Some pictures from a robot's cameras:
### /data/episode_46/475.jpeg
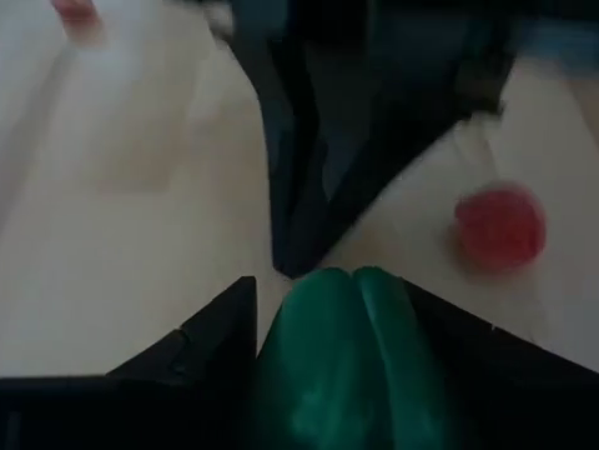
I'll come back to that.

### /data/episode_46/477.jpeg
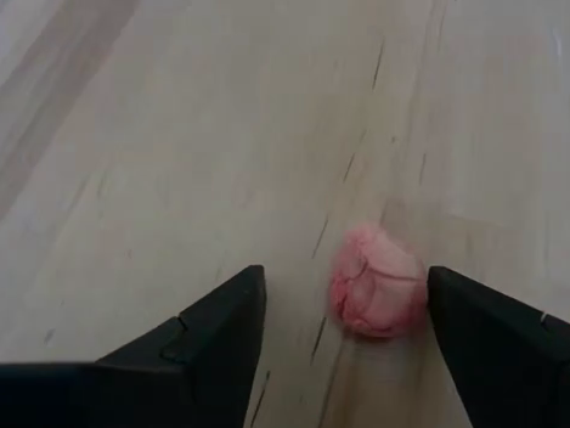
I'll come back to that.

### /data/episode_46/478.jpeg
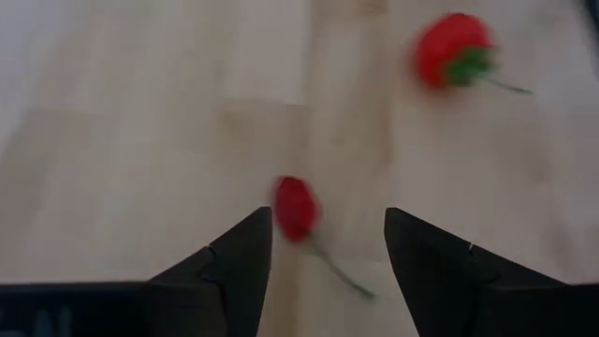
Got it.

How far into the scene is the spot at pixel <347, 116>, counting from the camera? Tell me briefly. Around 16.7 centimeters.
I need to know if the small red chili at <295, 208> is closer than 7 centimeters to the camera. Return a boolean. False
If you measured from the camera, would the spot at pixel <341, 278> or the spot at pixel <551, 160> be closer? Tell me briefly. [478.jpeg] Pretty sure it's the spot at pixel <341, 278>.
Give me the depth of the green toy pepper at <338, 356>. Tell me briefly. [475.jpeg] It's 8.0 centimeters away.
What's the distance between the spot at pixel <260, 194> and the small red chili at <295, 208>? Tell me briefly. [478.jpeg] I get 2.0 centimeters.
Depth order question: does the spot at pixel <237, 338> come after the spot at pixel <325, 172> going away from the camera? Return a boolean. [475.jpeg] False
